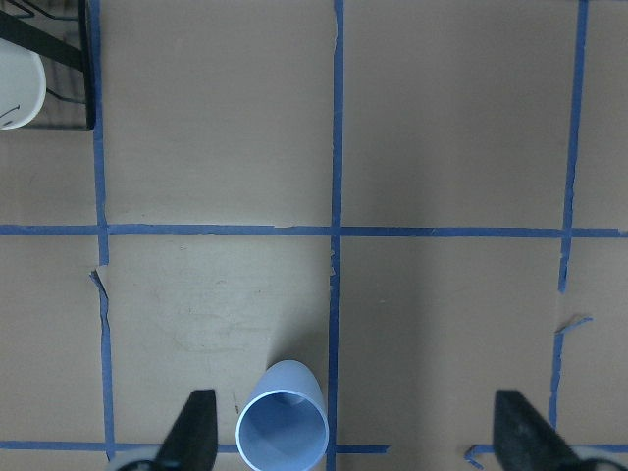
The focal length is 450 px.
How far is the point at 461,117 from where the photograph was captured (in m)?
0.462

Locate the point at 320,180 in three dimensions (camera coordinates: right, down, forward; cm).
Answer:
(0.4, -5.9, 46.8)

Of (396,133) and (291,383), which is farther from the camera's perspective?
(396,133)

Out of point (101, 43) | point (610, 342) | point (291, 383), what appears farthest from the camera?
point (610, 342)

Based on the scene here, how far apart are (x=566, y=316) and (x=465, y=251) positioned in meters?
0.130

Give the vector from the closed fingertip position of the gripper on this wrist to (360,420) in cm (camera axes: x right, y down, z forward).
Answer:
(3.5, 14.2, 33.5)

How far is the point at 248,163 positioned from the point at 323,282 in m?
0.145

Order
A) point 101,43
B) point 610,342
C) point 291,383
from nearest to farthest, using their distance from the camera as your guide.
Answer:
1. point 291,383
2. point 101,43
3. point 610,342

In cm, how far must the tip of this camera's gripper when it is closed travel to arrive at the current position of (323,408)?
24.8

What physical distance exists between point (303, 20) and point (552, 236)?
0.338 metres

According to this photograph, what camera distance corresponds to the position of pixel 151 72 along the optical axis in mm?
455

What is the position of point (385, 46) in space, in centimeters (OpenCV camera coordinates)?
(6.8, -19.0, 45.4)

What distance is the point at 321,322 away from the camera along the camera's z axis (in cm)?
48.4

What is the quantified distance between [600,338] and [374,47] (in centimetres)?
38.7

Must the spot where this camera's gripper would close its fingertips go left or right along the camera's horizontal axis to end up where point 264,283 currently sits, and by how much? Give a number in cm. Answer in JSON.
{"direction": "left", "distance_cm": 6.7}

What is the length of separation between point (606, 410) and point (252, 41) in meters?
0.542

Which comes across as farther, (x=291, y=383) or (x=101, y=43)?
(x=101, y=43)

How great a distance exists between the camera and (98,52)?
452 mm

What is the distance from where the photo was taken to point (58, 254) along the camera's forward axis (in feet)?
1.553

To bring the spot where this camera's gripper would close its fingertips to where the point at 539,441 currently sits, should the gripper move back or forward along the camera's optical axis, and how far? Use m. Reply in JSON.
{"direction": "back", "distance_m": 0.044}

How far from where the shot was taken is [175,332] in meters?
0.483

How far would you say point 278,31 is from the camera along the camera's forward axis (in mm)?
452

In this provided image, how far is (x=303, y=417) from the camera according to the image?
1.509 feet

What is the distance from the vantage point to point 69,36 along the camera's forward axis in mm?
442

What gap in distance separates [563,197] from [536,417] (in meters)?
0.408

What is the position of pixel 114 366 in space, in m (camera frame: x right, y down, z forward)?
(-0.216, 0.138, 0.487)
